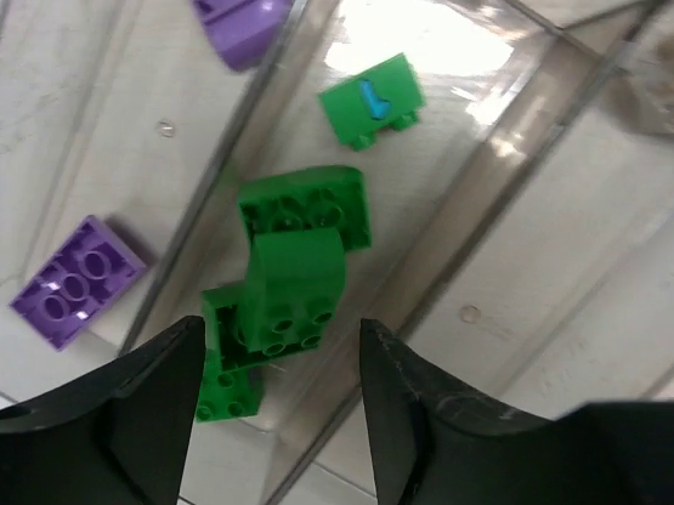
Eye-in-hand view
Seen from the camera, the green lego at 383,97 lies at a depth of 15.7 centimeters.
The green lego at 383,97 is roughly 1.9 centimeters across.
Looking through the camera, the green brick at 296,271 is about 15.4 centimeters away.
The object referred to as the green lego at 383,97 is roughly 3.0 centimeters long.
